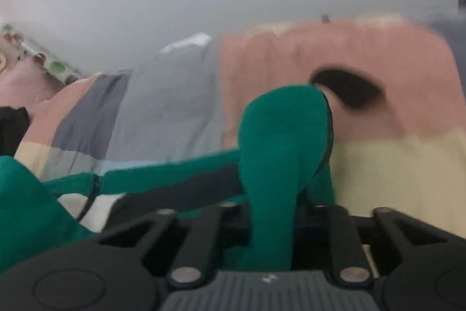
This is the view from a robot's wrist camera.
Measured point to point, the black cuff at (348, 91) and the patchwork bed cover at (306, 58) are 2.1 inches apart.
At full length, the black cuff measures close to 2.0 inches.
